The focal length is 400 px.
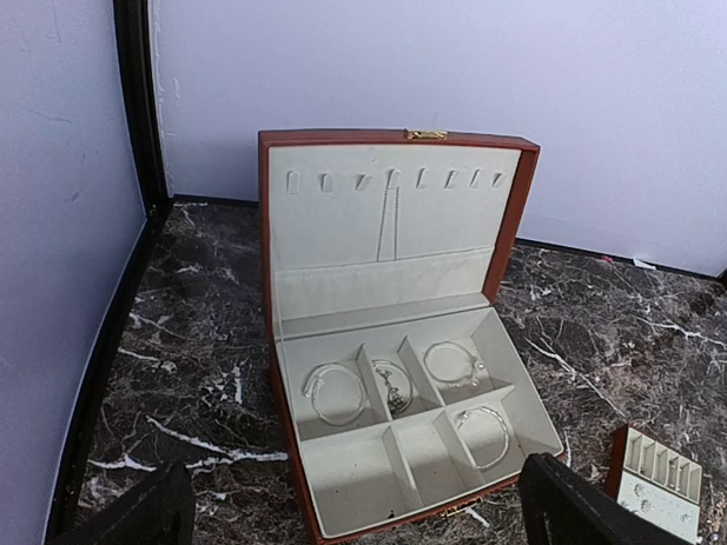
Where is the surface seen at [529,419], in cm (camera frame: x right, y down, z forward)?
(16.1, 14.2, 35.2)

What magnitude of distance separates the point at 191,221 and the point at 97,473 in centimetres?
32.3

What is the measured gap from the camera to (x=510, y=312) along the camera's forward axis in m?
0.487

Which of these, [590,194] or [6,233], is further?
[590,194]

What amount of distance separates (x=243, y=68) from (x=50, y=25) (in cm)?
22.6

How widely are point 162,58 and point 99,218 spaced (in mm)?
199

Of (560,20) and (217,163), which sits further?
(217,163)

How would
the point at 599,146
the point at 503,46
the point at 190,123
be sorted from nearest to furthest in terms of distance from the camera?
the point at 503,46
the point at 190,123
the point at 599,146

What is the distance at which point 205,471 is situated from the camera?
300mm

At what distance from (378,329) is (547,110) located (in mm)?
348

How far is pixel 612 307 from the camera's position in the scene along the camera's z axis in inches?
20.99

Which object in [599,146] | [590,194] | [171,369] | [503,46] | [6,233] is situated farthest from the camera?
[590,194]

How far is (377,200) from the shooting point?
1.018ft

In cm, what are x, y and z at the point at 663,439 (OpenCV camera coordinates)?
(39.6, 21.8, 39.7)

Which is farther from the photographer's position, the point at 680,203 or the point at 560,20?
the point at 680,203

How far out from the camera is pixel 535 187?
54.4cm

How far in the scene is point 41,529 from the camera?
9.15 inches

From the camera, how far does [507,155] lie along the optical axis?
0.326 meters

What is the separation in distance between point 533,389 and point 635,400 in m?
0.225

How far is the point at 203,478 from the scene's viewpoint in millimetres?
295

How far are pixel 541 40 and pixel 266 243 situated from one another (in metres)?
0.381

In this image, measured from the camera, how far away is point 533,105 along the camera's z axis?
1.463 ft

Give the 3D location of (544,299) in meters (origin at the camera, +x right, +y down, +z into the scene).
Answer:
(0.248, 0.037, 0.514)
